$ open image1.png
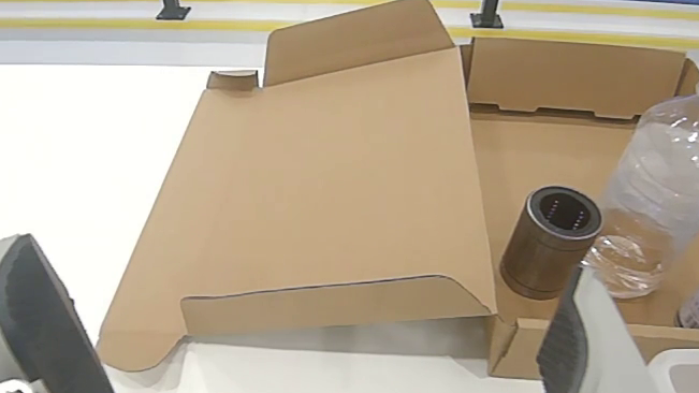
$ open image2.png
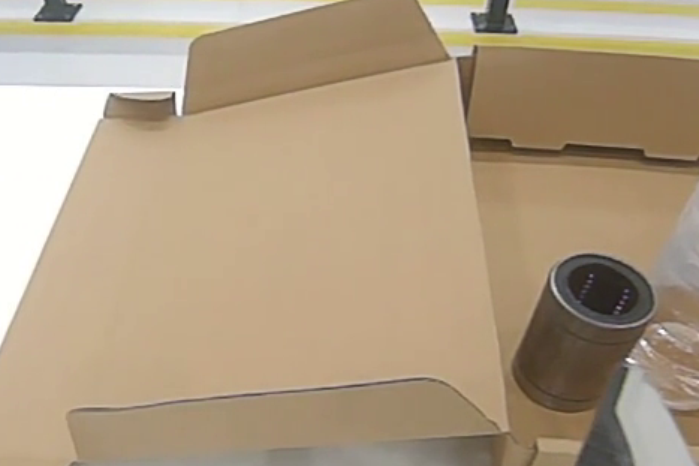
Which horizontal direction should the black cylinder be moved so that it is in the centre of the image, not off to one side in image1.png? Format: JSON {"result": "left"}
